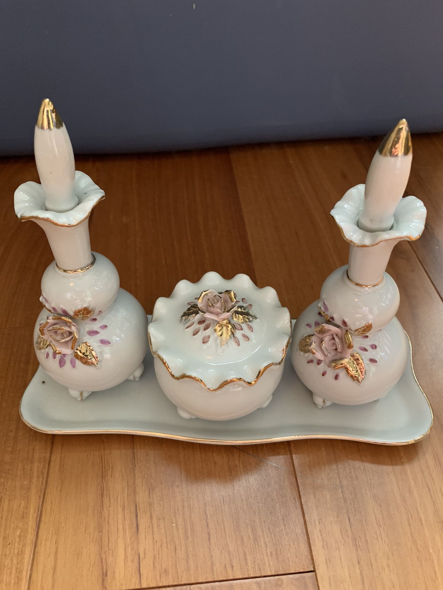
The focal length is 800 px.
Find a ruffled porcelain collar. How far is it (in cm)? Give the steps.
Location: (398, 230)
Opposite edges: (332, 216), (424, 222)
Size in pixels = √((424 − 332)² + (222 − 216)²) = 92 px
True size ≈ 5.0 cm
Distance = focal length × true size ÷ size in pixels = 800 × 5.0 ÷ 92 = 43.5 cm
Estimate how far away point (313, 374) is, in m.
0.500
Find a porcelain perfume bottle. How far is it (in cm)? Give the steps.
Location: (78, 276)
Opposite edges: (42, 104), (101, 389)
Size in pixels = √((101 − 42)² + (389 − 104)²) = 291 px
True size ≈ 17.6 cm
Distance = focal length × true size ÷ size in pixels = 800 × 17.6 ÷ 291 = 48.4 cm
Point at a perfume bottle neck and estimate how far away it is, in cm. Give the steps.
Location: (68, 243)
Opposite edges: (37, 218), (88, 264)
Size in pixels = √((88 − 37)² + (264 − 218)²) = 69 px
True size ≈ 4.0 cm
Distance = focal length × true size ÷ size in pixels = 800 × 4.0 ÷ 69 = 46.4 cm
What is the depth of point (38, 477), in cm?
49.9
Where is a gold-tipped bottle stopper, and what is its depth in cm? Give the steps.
Location: (55, 160)
Opposite edges: (45, 98), (62, 210)
Size in pixels = √((62 − 45)² + (210 − 98)²) = 113 px
True size ≈ 6.0 cm
Distance = focal length × true size ÷ size in pixels = 800 × 6.0 ÷ 113 = 42.5 cm
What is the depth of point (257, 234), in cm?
69.3
